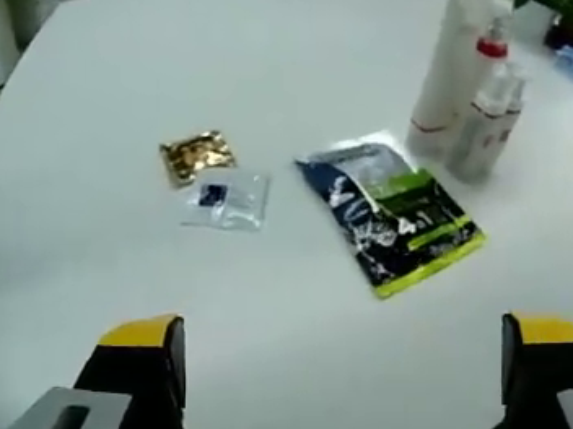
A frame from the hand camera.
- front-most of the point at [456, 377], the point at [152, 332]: The point at [152, 332].
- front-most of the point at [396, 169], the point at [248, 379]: The point at [248, 379].
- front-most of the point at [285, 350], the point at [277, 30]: The point at [285, 350].
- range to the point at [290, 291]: 23.5 centimeters.
